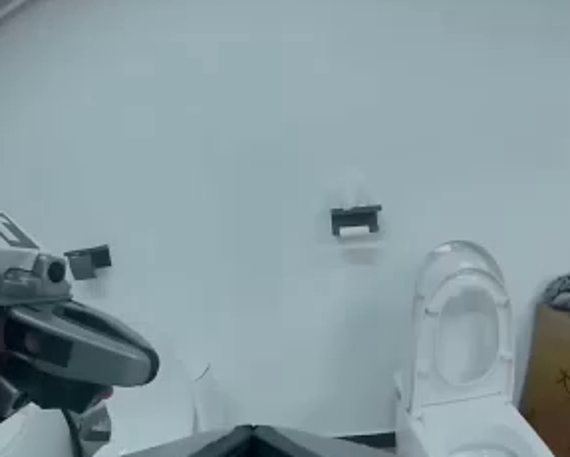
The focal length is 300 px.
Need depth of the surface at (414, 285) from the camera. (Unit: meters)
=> Depth: 1.19 m.
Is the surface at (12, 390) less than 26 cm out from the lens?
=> yes
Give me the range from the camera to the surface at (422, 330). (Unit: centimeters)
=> About 94 cm.
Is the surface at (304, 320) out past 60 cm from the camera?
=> yes
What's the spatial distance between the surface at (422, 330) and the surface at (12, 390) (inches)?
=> It's about 42 in.
